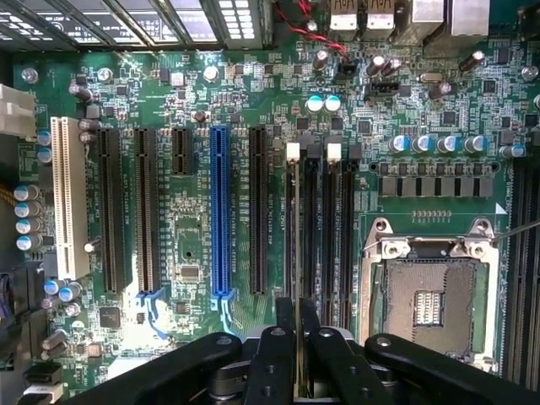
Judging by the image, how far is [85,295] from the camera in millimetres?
192

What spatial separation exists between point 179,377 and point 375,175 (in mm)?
141

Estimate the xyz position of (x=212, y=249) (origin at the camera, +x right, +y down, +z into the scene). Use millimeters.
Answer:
(-31, 23, 180)

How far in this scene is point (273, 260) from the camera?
0.187 meters

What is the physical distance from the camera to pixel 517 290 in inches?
7.21

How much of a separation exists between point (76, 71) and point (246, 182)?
112mm

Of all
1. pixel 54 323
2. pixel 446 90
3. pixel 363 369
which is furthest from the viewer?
pixel 54 323

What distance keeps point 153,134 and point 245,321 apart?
117 mm

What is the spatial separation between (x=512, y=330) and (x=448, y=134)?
11.5 cm

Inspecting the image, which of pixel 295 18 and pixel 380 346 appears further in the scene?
pixel 295 18

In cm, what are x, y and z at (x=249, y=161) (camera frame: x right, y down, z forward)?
(-1.1, -2.4, 17.6)

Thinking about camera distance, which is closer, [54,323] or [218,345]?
[218,345]

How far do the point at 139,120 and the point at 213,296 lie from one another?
0.345ft

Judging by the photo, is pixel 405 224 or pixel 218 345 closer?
pixel 218 345

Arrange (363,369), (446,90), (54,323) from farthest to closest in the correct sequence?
(54,323) > (446,90) > (363,369)

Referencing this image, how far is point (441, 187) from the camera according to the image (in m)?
0.176

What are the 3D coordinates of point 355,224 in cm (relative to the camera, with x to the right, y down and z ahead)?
(4.8, 1.0, 18.5)

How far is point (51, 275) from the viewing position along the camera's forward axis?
18.5cm

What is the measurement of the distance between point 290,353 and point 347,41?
0.157 m

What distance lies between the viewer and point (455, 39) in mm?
152

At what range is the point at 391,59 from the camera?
0.167m

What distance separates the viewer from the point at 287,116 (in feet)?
0.594

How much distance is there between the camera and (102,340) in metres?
0.194
